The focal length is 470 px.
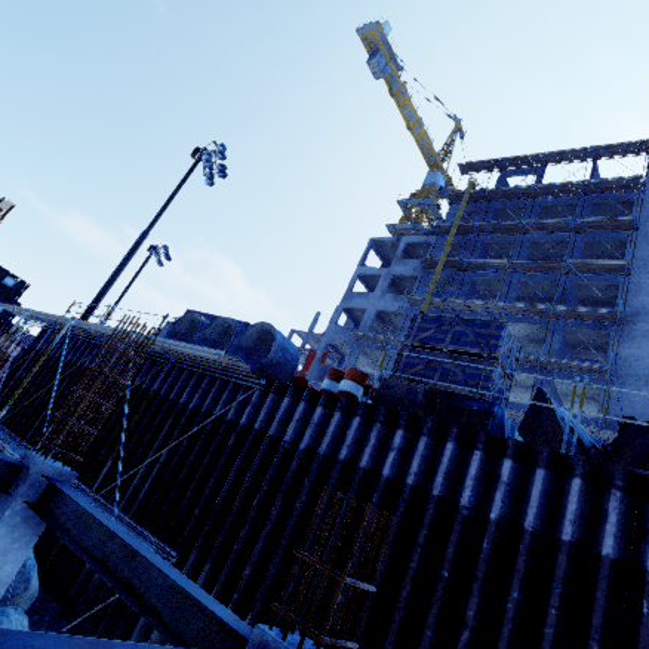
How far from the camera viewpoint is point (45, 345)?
19.5 metres

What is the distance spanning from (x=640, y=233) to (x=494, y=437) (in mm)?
34023

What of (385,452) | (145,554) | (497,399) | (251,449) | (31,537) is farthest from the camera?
(251,449)

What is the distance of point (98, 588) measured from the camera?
1117 centimetres

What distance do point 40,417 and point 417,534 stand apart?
1401 centimetres

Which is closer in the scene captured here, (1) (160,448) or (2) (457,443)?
(2) (457,443)

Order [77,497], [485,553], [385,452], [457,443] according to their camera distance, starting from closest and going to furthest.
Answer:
[77,497]
[485,553]
[457,443]
[385,452]

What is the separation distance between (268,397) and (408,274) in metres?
34.6

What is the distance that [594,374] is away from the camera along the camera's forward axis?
30699 millimetres

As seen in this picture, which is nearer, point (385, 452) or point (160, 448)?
point (385, 452)

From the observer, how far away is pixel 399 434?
356 inches

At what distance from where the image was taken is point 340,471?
30.6 ft

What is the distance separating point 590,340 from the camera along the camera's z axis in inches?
1358

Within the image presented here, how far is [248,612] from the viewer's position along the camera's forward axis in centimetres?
900

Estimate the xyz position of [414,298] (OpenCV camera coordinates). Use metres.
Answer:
(7.67, -2.34, 40.31)

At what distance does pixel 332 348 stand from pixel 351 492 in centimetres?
3758

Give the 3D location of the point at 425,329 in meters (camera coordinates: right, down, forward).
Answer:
(2.39, 0.08, 11.16)

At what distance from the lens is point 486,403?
9490 millimetres

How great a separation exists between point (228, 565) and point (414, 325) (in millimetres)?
6341

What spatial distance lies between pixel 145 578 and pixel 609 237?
39.3 metres

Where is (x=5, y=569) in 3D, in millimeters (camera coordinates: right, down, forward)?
(-4156, 3161, 6523)

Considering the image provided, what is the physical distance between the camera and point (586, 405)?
115 ft
